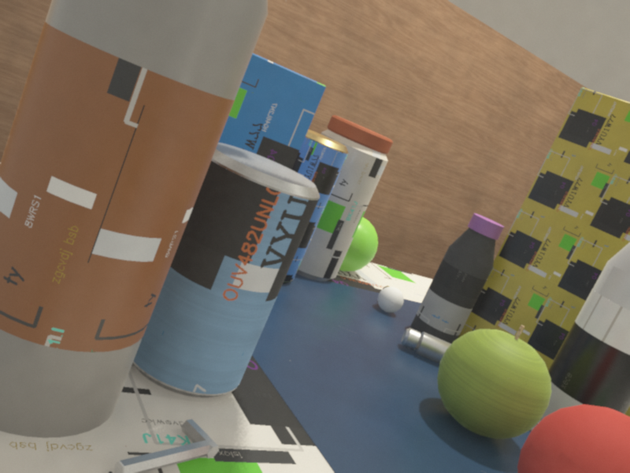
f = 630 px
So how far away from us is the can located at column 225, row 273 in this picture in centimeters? 30.4 cm.
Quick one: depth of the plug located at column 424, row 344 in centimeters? 52.6 cm.
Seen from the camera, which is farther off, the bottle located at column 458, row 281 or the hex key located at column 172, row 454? The bottle.
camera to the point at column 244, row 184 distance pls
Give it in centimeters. 29.5 cm.
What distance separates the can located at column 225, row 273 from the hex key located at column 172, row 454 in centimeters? 8.5 cm.
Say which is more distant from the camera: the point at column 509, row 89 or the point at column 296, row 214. The point at column 509, row 89.
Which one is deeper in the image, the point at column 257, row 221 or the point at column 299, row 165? The point at column 299, row 165.
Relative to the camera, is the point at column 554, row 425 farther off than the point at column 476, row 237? No.
